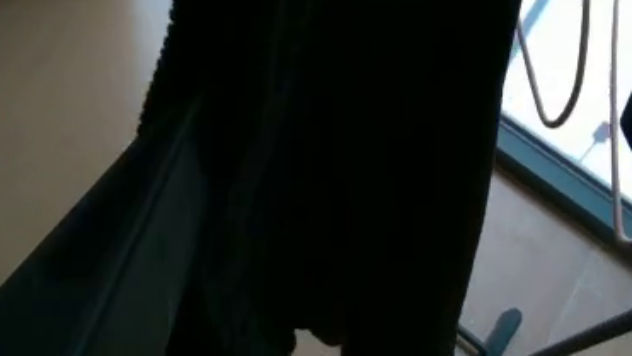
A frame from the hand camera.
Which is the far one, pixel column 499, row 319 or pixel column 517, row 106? My answer is pixel column 517, row 106.
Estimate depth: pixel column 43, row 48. Estimated at 4.7 feet.
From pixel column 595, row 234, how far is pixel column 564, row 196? It's about 0.4 feet.
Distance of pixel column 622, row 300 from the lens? The depth is 4.2 feet.
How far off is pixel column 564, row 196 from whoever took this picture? About 4.4 feet.
